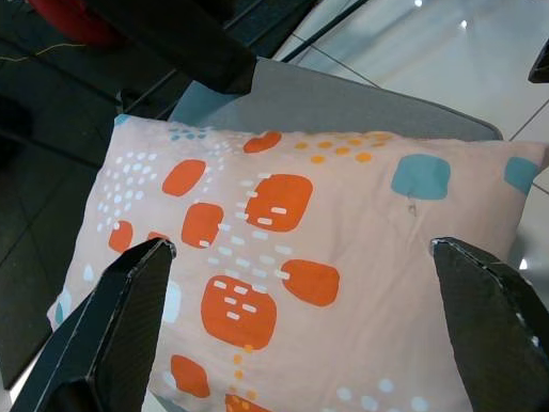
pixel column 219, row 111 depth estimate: 732 millimetres.
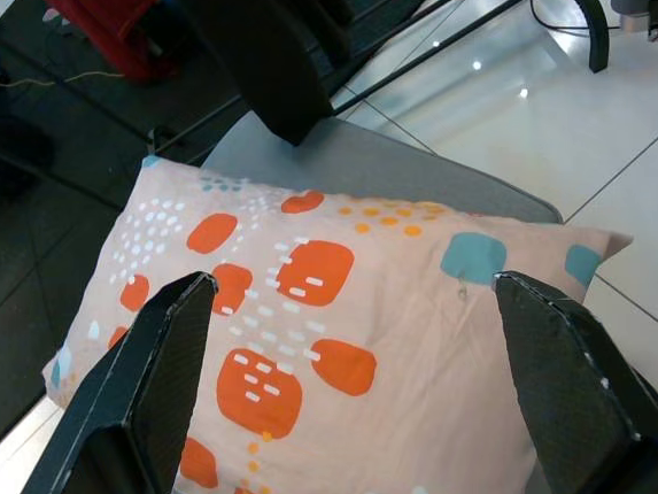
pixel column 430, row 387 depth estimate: 352 millimetres.
